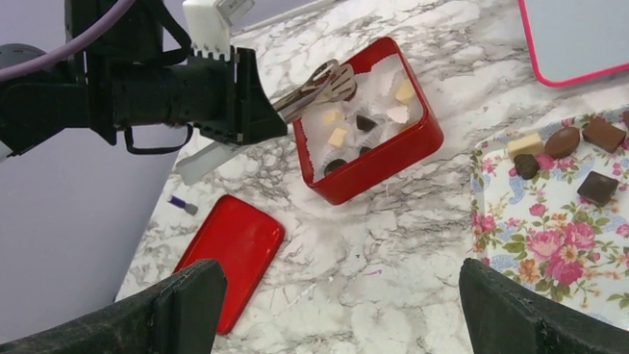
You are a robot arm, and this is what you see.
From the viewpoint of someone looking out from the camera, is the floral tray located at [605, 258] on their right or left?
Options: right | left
right

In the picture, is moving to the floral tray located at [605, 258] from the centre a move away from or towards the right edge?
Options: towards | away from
towards

